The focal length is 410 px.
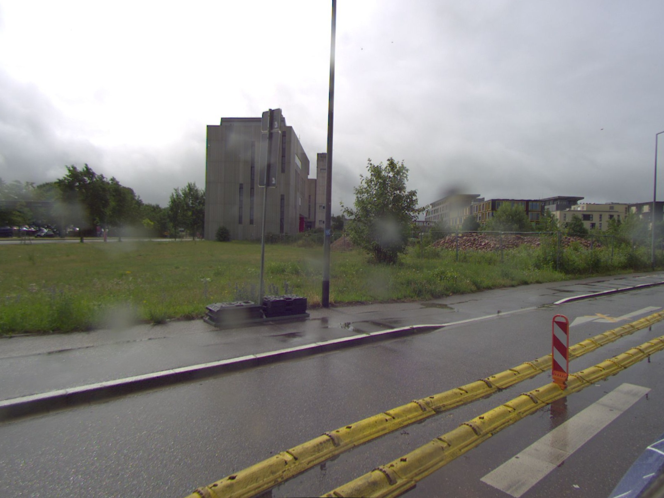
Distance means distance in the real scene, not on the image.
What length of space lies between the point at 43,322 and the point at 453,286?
9862mm

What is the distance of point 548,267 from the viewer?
58.6 ft

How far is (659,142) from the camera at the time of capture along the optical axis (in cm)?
2555

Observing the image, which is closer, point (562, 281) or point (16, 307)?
point (16, 307)

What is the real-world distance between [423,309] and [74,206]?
195 ft

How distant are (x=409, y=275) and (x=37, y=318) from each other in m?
9.34

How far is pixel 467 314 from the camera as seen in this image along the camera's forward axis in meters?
8.73

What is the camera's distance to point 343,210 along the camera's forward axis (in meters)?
20.3

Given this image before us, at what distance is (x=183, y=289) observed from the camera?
33.3ft

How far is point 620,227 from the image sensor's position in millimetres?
57556

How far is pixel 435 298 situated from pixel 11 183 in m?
91.5

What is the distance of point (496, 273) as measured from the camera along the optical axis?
51.7ft

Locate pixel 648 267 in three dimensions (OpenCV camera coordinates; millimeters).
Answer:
(19283, 1105, 25246)

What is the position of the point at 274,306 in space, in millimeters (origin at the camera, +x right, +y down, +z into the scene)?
(-1000, 969, 7192)

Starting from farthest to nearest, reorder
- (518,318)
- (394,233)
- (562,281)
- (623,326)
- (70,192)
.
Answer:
(70,192) → (394,233) → (562,281) → (518,318) → (623,326)

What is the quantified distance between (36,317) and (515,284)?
13315 millimetres

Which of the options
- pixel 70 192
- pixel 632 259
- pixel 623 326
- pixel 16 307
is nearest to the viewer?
pixel 16 307

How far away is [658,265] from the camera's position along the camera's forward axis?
90.0 ft

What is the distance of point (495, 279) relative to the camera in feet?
45.8

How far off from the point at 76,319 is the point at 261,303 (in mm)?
2802

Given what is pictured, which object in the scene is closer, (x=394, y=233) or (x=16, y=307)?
(x=16, y=307)

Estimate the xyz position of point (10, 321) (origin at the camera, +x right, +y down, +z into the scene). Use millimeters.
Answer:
(-4459, 963, 5704)

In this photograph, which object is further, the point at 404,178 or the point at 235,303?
the point at 404,178
